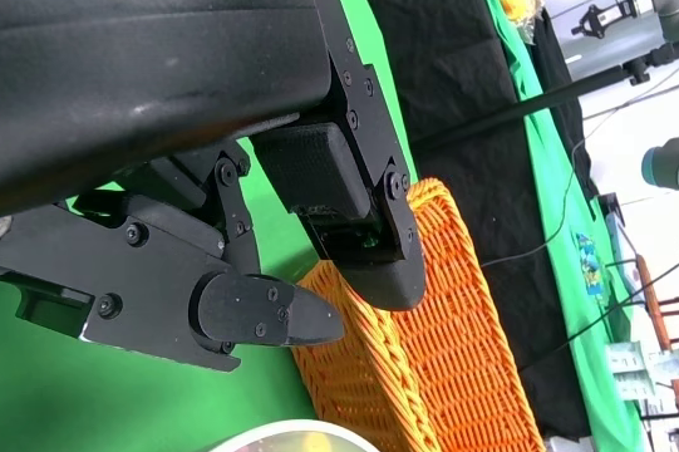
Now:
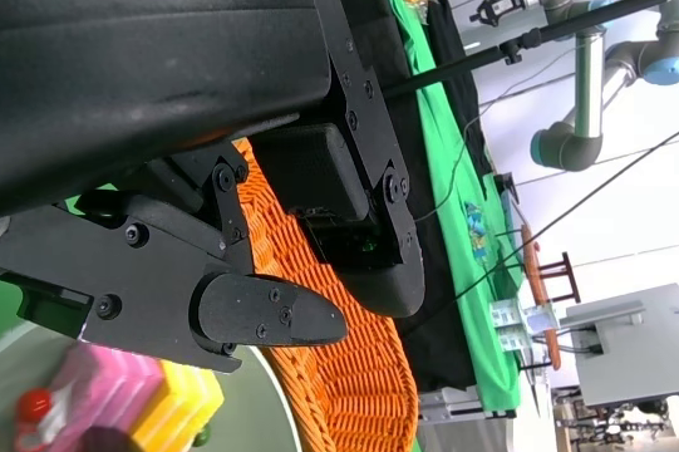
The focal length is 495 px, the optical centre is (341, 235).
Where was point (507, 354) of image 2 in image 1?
[628, 404]
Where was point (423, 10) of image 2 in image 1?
[529, 29]
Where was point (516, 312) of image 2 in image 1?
[639, 356]
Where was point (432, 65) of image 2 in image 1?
[539, 88]
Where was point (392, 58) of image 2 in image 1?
[496, 82]
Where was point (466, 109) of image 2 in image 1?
[571, 130]
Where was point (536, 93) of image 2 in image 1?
[644, 106]
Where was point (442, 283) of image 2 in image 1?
[551, 322]
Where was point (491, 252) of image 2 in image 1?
[604, 288]
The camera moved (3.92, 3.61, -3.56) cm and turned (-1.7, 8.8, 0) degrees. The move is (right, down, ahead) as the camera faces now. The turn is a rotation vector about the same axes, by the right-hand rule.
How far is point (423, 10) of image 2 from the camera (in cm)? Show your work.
In image 1: (529, 29)
Lens distortion: small
With the camera's turn undone = (529, 29) rotated by (1.7, -8.8, 0) degrees = (448, 21)
Shift in x = 448 - 423 = 25 px
Pixels from centre = 448 - 341 = 107 px
Depth = (focal length * move right - pixels from centre * move ahead) / shift = (495 * 3.92 - 107 * (-3.56)) / 25 = (1940.4 - (-380.92)) / 25 = 2321.32 / 25 = 92.9 cm
